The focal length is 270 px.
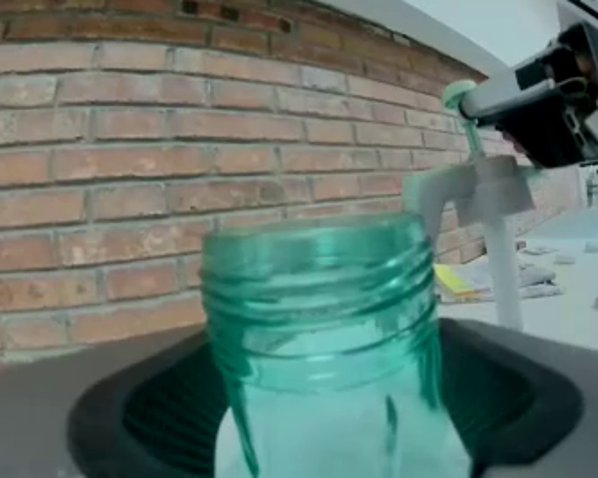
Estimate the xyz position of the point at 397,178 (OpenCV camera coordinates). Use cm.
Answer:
(23.3, -13.9, 60.2)

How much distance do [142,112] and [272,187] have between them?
24.4 cm

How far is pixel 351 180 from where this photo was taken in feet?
1.782

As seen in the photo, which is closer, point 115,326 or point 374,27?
point 115,326

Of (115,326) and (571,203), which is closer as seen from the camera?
(115,326)

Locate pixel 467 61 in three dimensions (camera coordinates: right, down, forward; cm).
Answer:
(54.7, -56.9, 65.9)

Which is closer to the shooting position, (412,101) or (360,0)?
(360,0)

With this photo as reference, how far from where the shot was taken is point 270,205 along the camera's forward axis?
47.1cm

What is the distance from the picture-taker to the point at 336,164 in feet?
1.724

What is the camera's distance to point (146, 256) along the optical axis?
391mm

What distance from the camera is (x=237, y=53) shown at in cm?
42.2

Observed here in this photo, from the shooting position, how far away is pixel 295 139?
48.3cm

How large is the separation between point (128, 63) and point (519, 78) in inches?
20.46

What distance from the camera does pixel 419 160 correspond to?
0.637 meters

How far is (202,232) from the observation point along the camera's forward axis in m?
0.425

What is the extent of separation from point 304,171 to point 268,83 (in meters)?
0.181

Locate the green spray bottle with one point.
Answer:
[331, 450]

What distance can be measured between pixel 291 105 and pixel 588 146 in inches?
18.17
